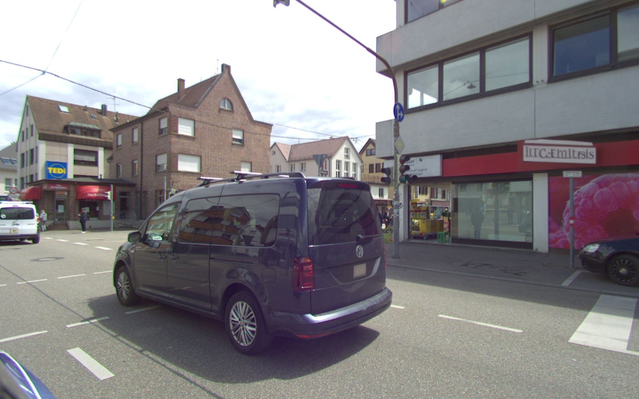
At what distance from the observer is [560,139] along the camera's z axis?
11265 millimetres

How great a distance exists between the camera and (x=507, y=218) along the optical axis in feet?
41.4

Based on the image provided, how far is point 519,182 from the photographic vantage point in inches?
553

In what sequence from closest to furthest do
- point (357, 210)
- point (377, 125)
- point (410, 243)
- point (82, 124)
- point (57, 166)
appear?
point (357, 210), point (410, 243), point (377, 125), point (57, 166), point (82, 124)

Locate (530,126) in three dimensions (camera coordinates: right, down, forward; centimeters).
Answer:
(656, -222, 1127)

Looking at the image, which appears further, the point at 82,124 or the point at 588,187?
the point at 82,124

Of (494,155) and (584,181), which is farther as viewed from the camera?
(494,155)

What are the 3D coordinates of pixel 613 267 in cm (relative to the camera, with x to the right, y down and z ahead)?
(593, 133, 733)

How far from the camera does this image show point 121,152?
35.1 metres

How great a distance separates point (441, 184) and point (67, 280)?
13.1 m

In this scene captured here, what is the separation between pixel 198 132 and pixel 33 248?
58.3ft

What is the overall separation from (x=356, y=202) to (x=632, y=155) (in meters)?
10.7

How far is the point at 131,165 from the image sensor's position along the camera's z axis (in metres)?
33.5

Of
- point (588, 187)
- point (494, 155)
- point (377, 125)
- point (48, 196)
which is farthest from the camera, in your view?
point (48, 196)

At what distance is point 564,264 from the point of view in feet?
30.8

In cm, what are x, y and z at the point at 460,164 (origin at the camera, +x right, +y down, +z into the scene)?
(513, -123, 1309)

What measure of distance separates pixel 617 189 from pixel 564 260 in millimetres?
2440

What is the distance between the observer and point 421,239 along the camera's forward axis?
335 centimetres

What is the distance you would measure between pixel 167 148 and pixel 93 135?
24.1 meters

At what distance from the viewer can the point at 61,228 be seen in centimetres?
2903

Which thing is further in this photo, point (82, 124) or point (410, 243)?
point (82, 124)

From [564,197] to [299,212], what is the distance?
32.1ft

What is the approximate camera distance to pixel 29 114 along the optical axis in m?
43.7
